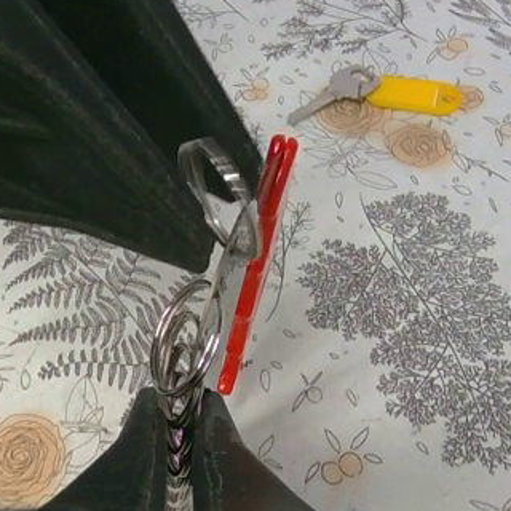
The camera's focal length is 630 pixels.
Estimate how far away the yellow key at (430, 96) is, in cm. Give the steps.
Actual size: about 4.4 cm
Edges: (374, 89), (462, 101)
Size in pixels = sqrt((462 - 374)^2 + (101 - 89)^2) = 89 px
Distance = focal length * actual size / size in pixels = 630 * 4.4 / 89 = 31.1 cm
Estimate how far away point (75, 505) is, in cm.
8.1
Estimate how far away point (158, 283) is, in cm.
28.9
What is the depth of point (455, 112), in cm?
31.0
